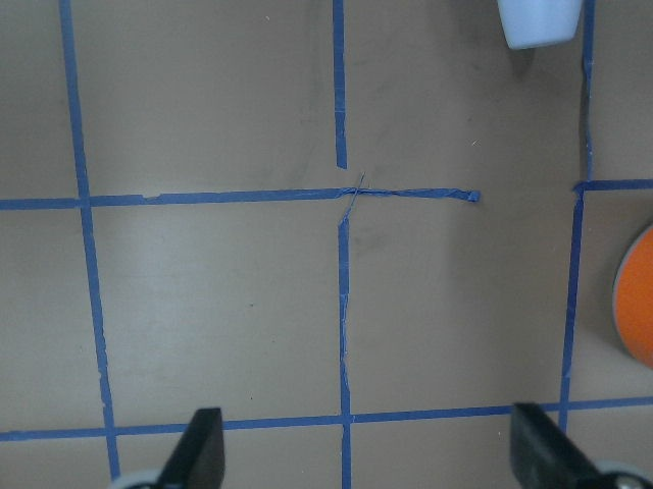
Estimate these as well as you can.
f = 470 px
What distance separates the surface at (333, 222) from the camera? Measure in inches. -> 18.3
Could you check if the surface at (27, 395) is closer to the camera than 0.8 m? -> Yes
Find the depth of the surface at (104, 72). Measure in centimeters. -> 42.9
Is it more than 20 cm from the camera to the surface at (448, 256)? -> Yes
